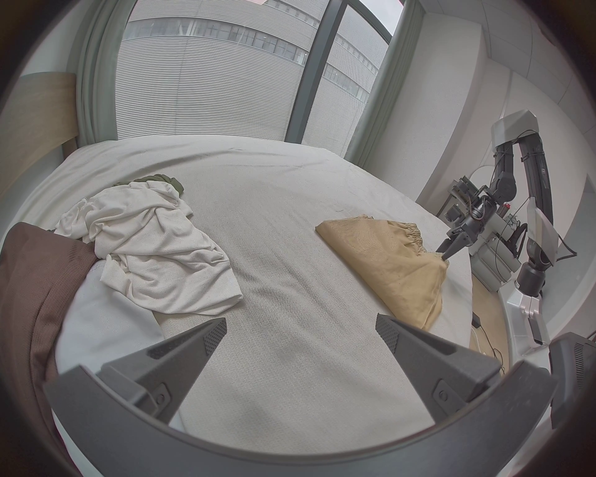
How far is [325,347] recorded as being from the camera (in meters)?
0.158

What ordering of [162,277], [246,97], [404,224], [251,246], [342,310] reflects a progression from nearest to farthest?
[162,277]
[342,310]
[251,246]
[404,224]
[246,97]

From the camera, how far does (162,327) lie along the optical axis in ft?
0.394

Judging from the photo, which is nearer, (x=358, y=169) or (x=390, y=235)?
(x=390, y=235)

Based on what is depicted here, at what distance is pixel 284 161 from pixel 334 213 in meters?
0.383

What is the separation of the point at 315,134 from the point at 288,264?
1529 millimetres

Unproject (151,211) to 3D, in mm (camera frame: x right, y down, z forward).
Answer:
(-200, -37, 172)

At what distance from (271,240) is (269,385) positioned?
203 millimetres

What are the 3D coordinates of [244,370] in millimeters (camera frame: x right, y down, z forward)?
(-50, 125, 121)

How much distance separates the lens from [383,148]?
1.647m

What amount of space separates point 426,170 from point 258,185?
1.903m

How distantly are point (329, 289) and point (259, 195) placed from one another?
0.866 ft

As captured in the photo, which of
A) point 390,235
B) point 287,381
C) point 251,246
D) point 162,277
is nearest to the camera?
point 287,381

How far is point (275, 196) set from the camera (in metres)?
0.385

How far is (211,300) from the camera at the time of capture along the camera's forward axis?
15.9cm

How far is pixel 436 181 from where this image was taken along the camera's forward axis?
1572 millimetres

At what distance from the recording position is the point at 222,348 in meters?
0.130

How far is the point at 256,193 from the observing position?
37.2 cm

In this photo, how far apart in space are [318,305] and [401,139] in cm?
209.9

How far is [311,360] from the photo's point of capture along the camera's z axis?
0.144 meters

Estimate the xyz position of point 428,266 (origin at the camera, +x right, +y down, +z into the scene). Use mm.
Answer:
(236, 50, 238)

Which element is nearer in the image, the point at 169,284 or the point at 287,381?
the point at 287,381

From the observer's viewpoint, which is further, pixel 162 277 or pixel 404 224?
pixel 404 224
